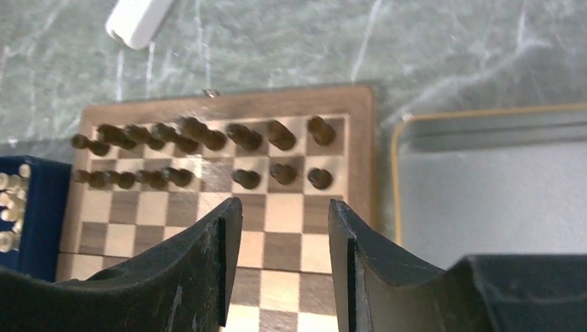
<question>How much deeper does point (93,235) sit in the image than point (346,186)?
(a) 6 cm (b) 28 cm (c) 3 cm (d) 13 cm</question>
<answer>(a)</answer>
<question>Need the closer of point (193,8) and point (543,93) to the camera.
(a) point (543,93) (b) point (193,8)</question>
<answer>(a)</answer>
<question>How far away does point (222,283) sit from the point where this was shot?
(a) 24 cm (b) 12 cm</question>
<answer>(b)</answer>
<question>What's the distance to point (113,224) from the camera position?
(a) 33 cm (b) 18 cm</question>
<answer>(a)</answer>
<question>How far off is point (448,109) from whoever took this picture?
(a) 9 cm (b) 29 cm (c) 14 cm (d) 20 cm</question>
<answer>(b)</answer>
